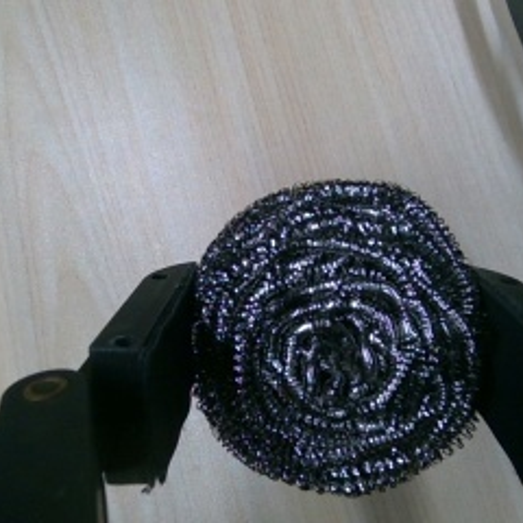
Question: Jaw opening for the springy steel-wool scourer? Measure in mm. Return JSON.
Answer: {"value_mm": 44}

